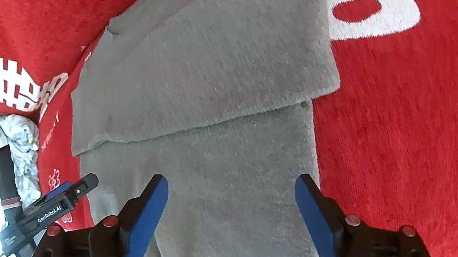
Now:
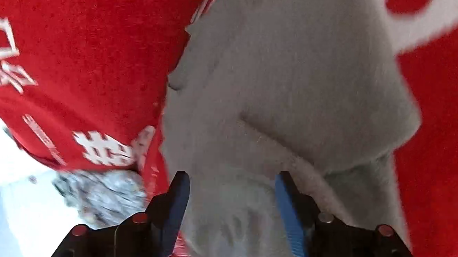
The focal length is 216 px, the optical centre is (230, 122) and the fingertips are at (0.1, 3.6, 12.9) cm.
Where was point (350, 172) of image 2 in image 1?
[275, 113]
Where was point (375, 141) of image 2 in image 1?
[302, 88]
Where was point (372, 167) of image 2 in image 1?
[296, 111]
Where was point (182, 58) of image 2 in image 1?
[133, 6]
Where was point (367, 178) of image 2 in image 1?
[288, 120]
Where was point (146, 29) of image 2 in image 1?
out of view
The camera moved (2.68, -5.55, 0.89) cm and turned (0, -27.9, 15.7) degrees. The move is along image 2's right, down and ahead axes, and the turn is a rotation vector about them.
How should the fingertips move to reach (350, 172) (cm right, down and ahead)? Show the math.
Same point in image 1: (275, 113)
Lens distortion: too large to triangulate
Depth by eye ≈ 12.8 cm
Right of the camera ≈ 8.2 cm
Down from the camera ≈ 3.4 cm
Offset = (right, down, depth) - fingertips = (8.2, 3.4, 12.8) - (0.1, 3.6, 12.9) = (8.1, -0.2, -0.1) cm
Would the fingertips close on that exact spot? no
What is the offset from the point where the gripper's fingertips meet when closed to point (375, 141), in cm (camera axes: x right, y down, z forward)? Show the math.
Same point in image 1: (302, 88)
Lens distortion: noticeable, but triangulation still works here
With the camera's turn undone = (302, 88) rotated by (0, 27.9, -15.7) degrees = (435, 34)
Disparity in y = 34 - 141 = -107 px
Pixels from centre = 34 - 122 = -88 px
Depth = (focal length × move down - pixels from centre × move ahead) / disparity = (216 × (-5.55) - (-88) × 0.89) / (-107) = (-1198.8 - (-78.32)) / (-107) = -1120.48 / (-107) = 10.5 cm
Right of the camera ≈ 8.5 cm
Down from the camera ≈ 1.1 cm
Offset = (right, down, depth) - fingertips = (8.5, 1.1, 10.5) - (0.1, 3.6, 12.9) = (8.4, -2.5, -2.4) cm
Would the fingertips close on that exact spot? no
